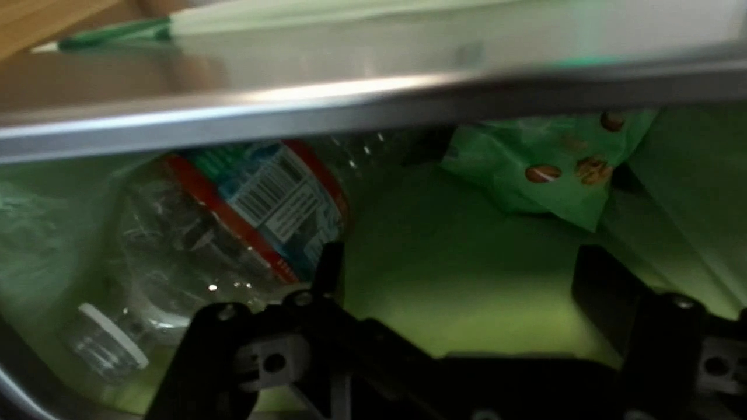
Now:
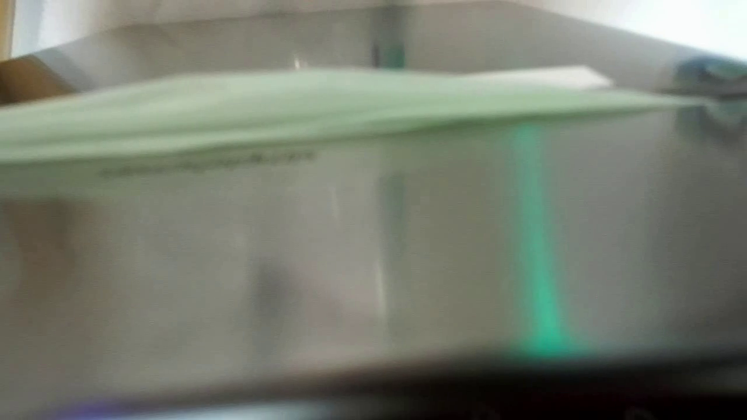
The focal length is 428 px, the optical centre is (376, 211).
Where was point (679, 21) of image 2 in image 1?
out of view
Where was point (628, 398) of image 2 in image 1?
on the gripper
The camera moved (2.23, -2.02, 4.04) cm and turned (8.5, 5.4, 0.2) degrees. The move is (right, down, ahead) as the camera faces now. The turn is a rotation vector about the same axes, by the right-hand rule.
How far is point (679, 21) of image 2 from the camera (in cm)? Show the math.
Same point in image 1: out of view, so can't triangulate
Estimated depth ≈ 21.8 cm
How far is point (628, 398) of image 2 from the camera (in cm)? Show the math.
Same point in image 1: it moves with the camera, so can't triangulate
Estimated depth ≈ 7.3 cm
